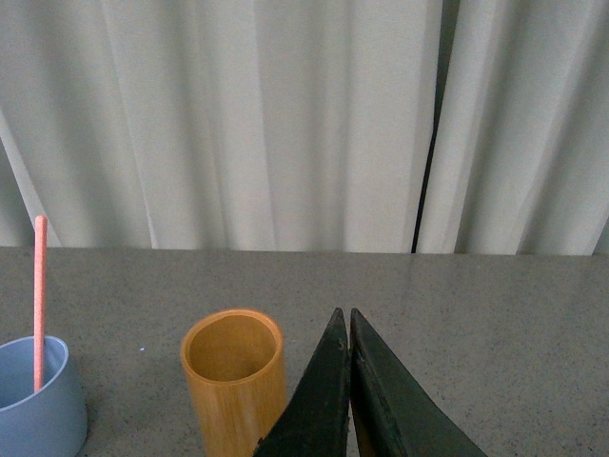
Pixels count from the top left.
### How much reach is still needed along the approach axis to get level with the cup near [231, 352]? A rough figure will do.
16 centimeters

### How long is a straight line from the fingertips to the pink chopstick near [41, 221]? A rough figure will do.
31 centimeters

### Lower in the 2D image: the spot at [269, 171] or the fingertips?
the fingertips

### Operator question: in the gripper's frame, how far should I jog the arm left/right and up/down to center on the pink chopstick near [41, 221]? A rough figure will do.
left by 23 centimeters, down by 8 centimeters

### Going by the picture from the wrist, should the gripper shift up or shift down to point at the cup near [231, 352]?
down

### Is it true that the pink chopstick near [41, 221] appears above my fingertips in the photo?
yes

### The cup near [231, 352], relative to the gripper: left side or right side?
left

